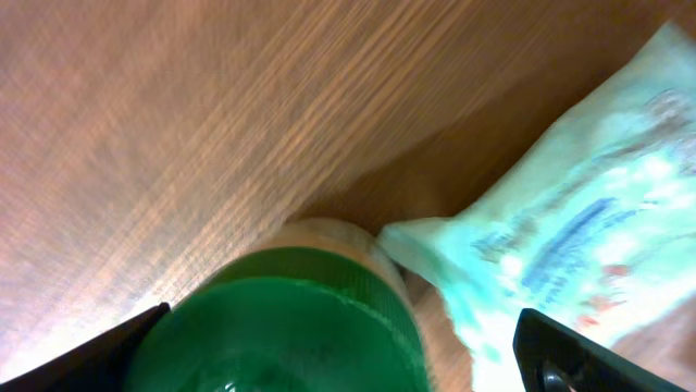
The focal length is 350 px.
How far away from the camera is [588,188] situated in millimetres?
133

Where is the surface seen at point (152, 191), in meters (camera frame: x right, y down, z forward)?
(-0.087, -0.002, 0.159)

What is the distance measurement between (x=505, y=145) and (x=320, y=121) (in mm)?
78

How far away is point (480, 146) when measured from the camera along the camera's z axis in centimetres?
14.6

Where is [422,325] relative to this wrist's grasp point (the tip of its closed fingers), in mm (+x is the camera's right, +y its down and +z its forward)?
(34, 22, 59)

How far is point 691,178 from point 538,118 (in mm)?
55

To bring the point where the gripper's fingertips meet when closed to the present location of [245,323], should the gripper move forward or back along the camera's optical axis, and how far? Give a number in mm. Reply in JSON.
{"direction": "back", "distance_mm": 32}

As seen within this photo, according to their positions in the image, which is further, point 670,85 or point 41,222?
point 41,222

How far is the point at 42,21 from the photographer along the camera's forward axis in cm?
15.7

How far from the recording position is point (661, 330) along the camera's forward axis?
0.14 m

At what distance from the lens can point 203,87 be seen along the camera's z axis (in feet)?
0.51

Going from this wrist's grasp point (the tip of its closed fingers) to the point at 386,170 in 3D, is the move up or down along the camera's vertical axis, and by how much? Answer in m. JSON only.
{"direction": "up", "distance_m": 0.045}

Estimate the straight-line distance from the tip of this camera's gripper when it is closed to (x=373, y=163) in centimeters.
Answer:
7.5

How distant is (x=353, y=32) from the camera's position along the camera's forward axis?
0.15 metres

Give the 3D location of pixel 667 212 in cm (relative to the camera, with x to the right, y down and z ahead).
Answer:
(12.3, 0.7, 13.3)

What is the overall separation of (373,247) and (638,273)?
0.347 feet

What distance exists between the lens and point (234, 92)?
15.3 cm

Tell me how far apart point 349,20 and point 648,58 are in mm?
119

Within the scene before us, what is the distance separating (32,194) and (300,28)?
0.15 metres

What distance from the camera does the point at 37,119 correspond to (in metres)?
0.16

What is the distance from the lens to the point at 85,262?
16.3 cm

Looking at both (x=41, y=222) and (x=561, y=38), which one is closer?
(x=561, y=38)

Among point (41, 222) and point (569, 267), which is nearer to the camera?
point (569, 267)

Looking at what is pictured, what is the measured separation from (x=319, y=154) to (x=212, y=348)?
0.10m

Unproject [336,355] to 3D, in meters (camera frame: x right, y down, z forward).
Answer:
(-0.001, 0.028, 0.062)
